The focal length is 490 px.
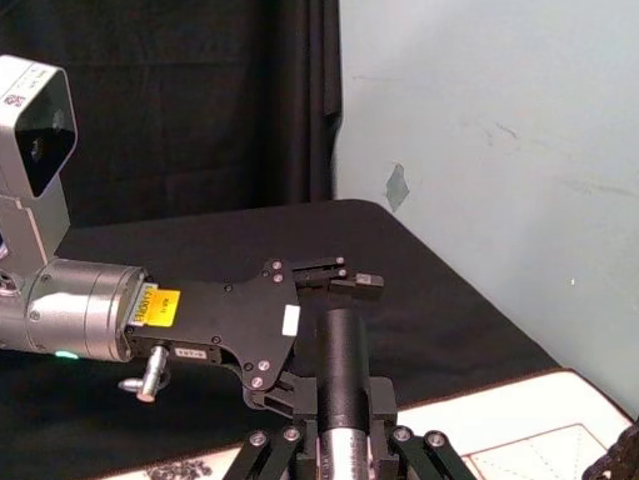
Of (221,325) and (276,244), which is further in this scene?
(276,244)

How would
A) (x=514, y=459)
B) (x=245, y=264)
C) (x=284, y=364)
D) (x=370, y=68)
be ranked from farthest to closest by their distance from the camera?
(x=370, y=68), (x=245, y=264), (x=514, y=459), (x=284, y=364)

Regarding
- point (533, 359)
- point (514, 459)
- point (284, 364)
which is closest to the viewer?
point (284, 364)

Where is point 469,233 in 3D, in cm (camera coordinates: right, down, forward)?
(17.3, -0.8, 56.8)

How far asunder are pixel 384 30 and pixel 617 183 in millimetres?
420

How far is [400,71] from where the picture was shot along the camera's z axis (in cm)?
66.2

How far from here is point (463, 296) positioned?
0.543 metres

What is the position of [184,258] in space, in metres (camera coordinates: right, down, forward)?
(-0.163, 0.022, 0.596)

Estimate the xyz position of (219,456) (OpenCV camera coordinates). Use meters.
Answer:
(-0.071, 0.154, 0.349)

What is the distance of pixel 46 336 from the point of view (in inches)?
10.63

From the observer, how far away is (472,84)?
0.527 m

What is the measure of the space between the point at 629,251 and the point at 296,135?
0.600 m

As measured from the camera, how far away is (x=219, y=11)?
78.0cm

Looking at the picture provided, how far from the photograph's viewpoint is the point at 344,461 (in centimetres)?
13.7

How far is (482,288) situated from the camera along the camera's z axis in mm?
556

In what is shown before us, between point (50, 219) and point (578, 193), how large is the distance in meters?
0.394

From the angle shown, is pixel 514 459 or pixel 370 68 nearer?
pixel 514 459

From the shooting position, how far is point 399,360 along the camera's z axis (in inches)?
17.68

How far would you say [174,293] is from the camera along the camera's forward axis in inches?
11.41

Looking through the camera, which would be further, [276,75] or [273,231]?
[276,75]

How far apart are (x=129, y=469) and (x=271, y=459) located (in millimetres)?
263

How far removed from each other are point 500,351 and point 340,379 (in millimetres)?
355

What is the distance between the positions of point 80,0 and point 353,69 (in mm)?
411
